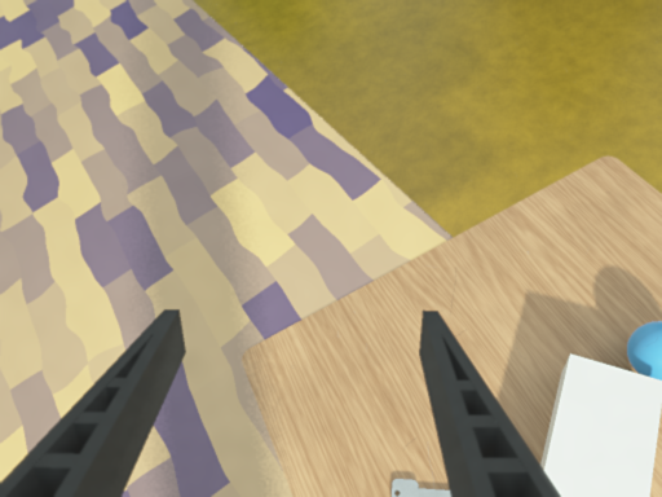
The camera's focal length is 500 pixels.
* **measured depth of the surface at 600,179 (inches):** 18
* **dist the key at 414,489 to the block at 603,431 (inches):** 5
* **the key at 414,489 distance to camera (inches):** 14
